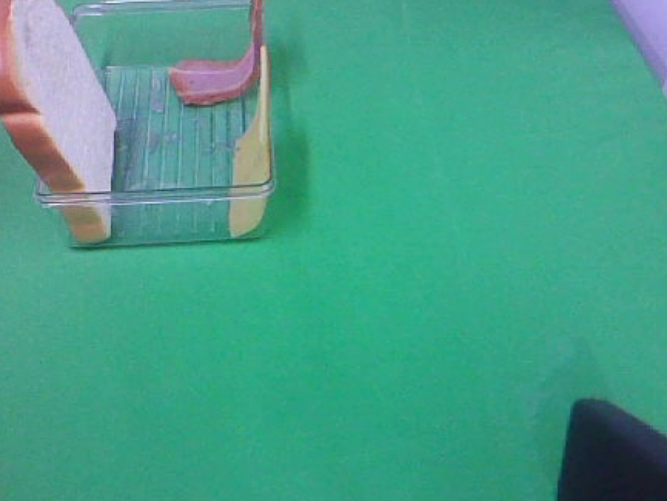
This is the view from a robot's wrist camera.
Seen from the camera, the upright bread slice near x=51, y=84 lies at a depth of 40.0 cm.
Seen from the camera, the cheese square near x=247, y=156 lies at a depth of 47.3 cm.
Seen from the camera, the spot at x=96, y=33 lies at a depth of 57.4 cm.
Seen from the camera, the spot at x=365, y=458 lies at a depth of 37.1 cm.
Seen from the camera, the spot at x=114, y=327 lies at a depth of 41.2 cm.
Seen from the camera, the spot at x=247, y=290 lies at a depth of 43.2 cm.
